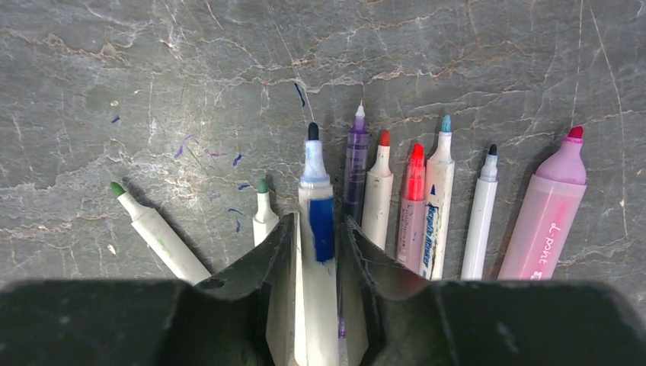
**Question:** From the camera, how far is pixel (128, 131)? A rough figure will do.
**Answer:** 153mm

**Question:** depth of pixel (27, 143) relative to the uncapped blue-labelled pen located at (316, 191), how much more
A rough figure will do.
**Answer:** 23mm

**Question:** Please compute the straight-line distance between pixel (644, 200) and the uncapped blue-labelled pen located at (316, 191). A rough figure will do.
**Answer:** 167mm

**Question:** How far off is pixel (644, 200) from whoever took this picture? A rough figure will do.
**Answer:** 164mm

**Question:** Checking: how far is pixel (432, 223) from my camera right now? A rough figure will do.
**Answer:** 156mm

